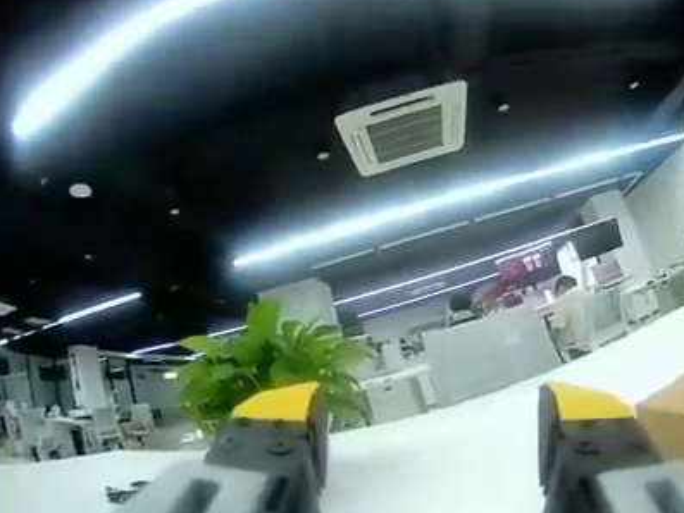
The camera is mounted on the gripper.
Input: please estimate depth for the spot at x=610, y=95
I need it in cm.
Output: 260.8 cm
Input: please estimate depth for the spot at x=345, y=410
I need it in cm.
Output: 57.6 cm
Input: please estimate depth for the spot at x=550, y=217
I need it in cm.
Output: 466.3 cm
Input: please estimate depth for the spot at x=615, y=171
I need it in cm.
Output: 402.5 cm
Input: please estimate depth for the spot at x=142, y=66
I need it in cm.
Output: 172.2 cm
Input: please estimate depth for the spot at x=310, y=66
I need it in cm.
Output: 206.5 cm
